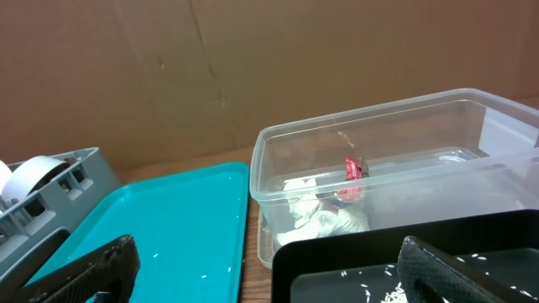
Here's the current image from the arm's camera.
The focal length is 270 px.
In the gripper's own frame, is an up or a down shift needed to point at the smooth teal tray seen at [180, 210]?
down
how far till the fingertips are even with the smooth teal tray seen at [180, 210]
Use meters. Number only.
0.310
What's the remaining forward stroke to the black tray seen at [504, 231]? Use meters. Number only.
0.135
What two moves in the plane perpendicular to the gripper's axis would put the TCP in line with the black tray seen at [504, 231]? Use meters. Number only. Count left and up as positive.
(-0.228, -0.109)
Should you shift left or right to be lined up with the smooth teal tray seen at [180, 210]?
left
